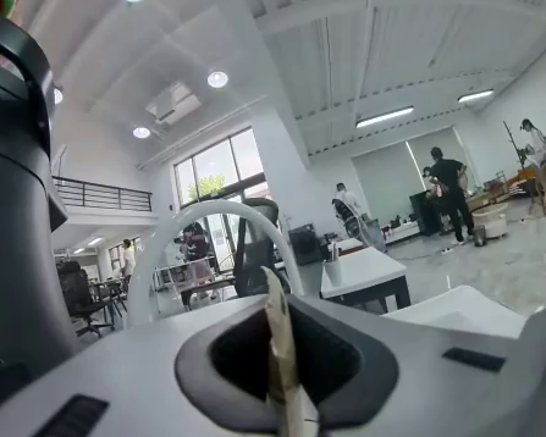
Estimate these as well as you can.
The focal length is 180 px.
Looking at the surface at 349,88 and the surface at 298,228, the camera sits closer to the surface at 349,88.
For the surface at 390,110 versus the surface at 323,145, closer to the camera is the surface at 390,110.
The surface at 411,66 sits 1.9 m from the camera.
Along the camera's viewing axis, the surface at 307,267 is 4.1 m out.
